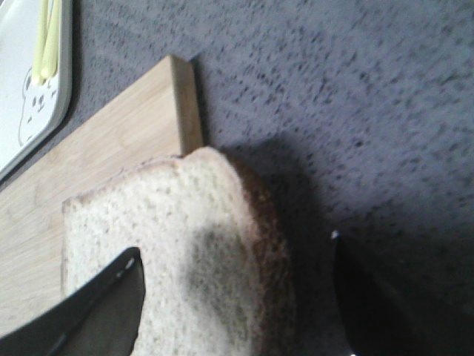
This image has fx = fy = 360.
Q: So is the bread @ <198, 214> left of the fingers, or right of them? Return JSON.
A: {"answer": "left"}
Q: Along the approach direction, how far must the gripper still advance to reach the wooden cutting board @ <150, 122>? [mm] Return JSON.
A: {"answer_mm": 96}
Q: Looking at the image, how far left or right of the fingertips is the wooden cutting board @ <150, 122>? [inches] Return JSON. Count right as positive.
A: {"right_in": -1.9}
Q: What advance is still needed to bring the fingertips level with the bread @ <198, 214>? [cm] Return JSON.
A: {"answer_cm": 2.3}
